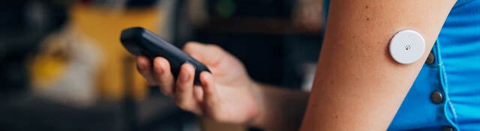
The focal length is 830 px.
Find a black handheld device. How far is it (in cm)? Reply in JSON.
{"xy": [159, 49], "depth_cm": 89.0}
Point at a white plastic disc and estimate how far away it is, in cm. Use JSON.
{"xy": [407, 46], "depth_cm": 75.0}
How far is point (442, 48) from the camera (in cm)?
81.4
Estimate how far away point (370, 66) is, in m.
0.763
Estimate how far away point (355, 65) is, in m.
0.766
